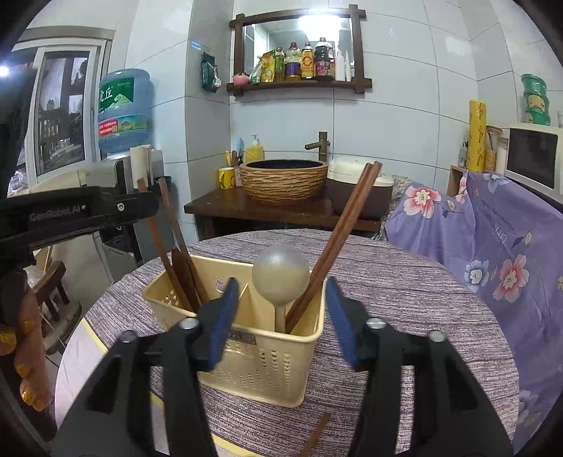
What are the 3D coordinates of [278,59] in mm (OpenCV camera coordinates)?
(-20, -853, 862)

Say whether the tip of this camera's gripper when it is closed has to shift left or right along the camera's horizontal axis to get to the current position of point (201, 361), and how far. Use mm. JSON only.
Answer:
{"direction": "left", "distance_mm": 30}

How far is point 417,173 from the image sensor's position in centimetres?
98.5

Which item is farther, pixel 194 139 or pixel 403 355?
pixel 194 139

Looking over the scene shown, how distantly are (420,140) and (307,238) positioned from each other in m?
0.898

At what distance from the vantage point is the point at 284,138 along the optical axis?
3.630 feet

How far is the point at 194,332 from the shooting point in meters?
0.074

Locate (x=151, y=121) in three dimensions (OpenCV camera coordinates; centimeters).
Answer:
(-63.5, -51.5, 81.9)

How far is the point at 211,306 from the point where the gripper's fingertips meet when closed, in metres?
0.050

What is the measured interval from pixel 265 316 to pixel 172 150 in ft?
3.033

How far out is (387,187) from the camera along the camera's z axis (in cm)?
63.1

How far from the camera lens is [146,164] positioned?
0.694m

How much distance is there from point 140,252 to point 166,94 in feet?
2.419

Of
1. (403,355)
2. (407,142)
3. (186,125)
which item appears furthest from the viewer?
(407,142)

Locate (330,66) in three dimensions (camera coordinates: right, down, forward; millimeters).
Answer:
(228, -759, 795)

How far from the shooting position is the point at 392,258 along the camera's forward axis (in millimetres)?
457

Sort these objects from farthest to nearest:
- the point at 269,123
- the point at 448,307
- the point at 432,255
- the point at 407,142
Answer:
the point at 269,123 > the point at 407,142 > the point at 432,255 > the point at 448,307

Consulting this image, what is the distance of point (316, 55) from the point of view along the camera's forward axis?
80.0cm

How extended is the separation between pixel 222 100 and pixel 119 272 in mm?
1088

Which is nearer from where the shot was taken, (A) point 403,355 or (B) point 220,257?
(A) point 403,355

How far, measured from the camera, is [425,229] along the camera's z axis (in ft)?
1.969

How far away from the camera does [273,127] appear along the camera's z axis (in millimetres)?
1097

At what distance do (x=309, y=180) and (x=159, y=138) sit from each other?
726 millimetres

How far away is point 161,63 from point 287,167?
85.4 cm

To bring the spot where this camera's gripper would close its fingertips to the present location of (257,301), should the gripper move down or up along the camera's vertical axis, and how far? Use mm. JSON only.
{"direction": "down", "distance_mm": 35}

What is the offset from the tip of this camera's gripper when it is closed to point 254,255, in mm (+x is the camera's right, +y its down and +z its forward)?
(-63, 29, 361)

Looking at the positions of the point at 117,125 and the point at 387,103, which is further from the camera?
the point at 387,103
